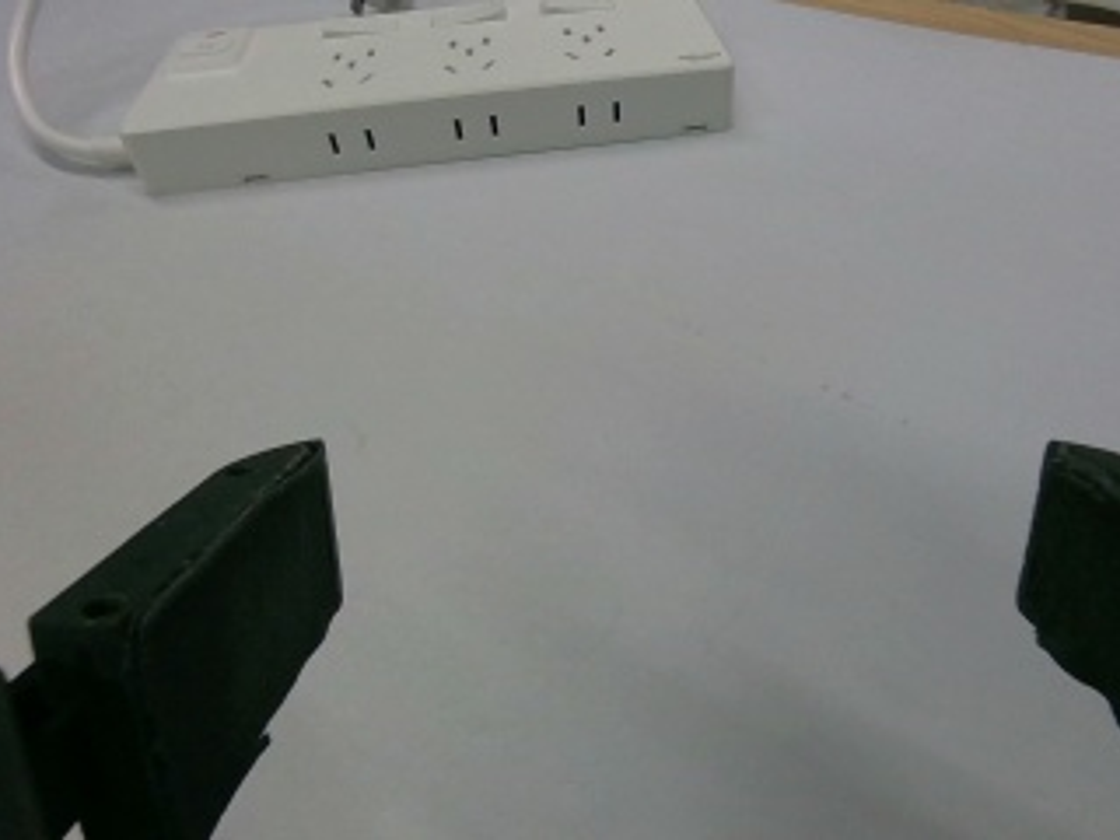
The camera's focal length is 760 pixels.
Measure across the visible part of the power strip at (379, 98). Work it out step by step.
True span: about 27.8 cm
Endpoints: (15, 98), (733, 98)
Span in pixels = 733 - 15 = 718 px
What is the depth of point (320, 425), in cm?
18.7
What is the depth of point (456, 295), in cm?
22.1
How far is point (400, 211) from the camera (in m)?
0.255
